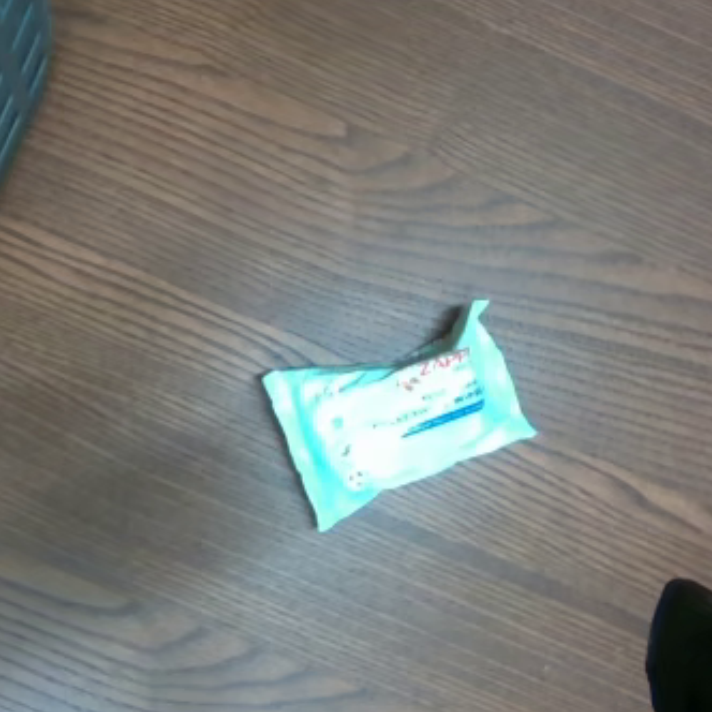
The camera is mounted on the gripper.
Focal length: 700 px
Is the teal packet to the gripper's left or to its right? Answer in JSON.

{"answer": "right"}

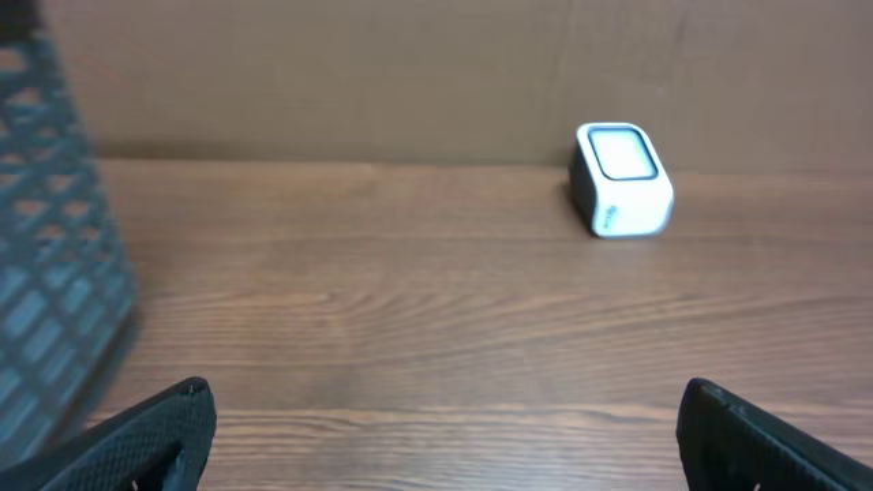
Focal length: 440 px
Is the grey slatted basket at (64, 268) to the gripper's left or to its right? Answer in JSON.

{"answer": "left"}

